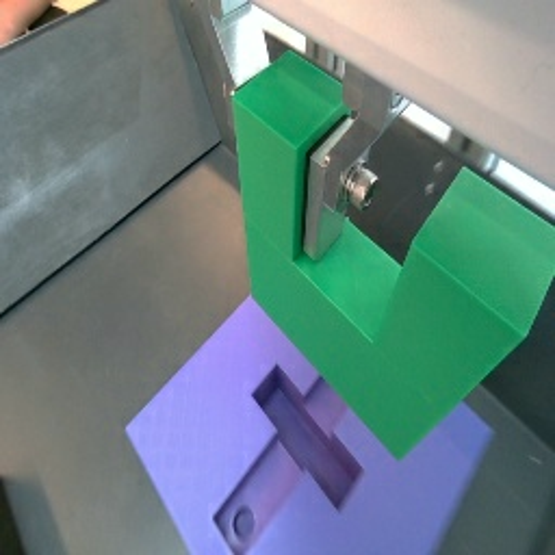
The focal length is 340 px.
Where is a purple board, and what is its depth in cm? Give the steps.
Pixel: (246, 447)
Edge pixels: (159, 394), (442, 536)
Span in the image = √((442 − 159)² + (536 − 394)²) = 317 px
True span ≈ 25.3 cm
Distance from the camera = focal length × true span / span in the image = 340 × 25.3 / 317 = 27.1 cm
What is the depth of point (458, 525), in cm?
30.7
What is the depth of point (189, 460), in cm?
29.0
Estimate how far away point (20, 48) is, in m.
0.435
